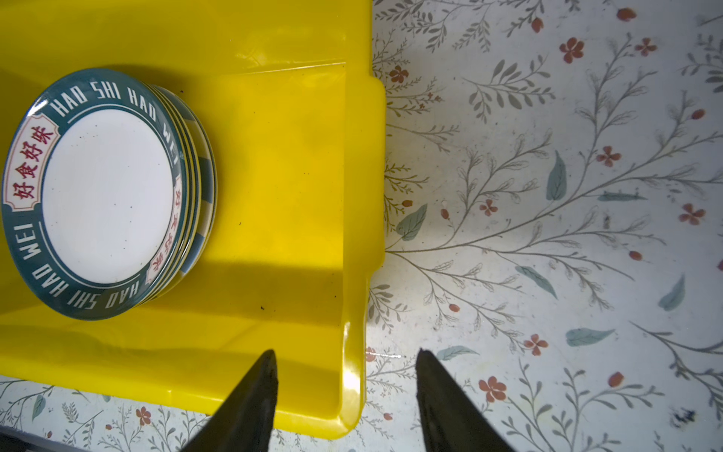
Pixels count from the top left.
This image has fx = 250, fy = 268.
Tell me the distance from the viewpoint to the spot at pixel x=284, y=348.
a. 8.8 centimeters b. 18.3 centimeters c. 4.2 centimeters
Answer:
b. 18.3 centimeters
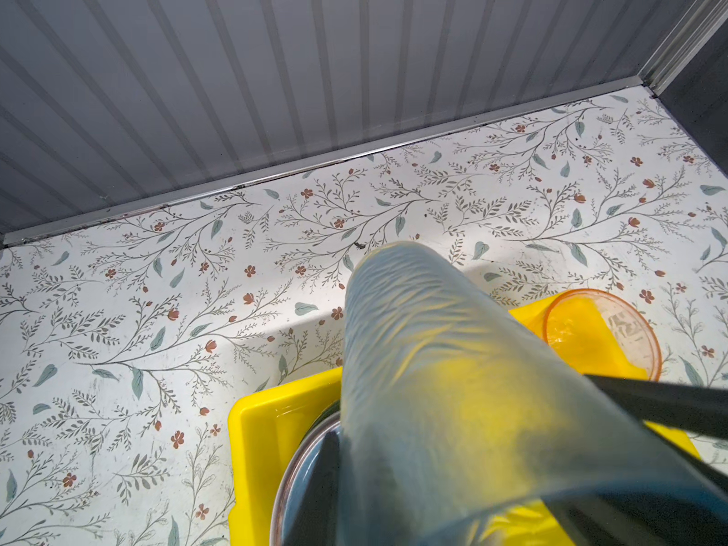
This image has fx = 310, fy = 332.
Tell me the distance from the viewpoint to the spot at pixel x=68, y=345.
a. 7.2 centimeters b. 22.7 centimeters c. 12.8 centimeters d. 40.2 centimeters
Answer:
d. 40.2 centimeters
